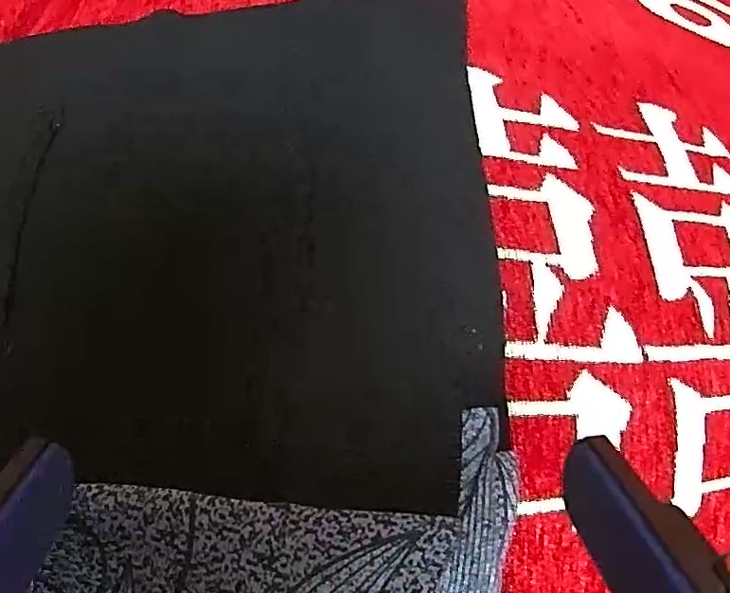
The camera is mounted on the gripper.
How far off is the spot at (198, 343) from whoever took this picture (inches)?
Looks like 5.3in.
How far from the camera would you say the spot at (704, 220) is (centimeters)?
That's 25.4cm.
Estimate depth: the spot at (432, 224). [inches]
Maybe 6.1in.
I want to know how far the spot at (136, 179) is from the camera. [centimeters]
I'd say 14.7cm.
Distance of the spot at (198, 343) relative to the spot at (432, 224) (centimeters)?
Looks like 6.8cm.
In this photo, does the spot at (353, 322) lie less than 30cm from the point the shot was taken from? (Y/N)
Y
